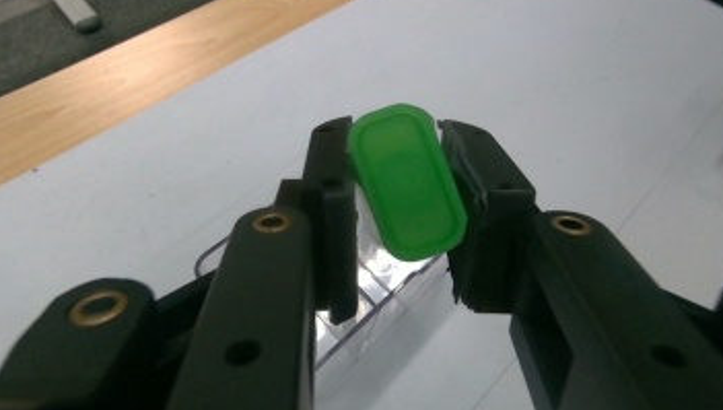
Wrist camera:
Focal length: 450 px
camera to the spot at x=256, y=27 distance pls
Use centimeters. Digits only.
41.2
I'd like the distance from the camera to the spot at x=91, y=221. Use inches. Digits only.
11.1
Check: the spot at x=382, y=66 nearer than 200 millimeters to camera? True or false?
false
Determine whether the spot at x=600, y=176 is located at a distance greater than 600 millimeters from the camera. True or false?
false
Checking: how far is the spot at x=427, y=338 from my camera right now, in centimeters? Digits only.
26.3
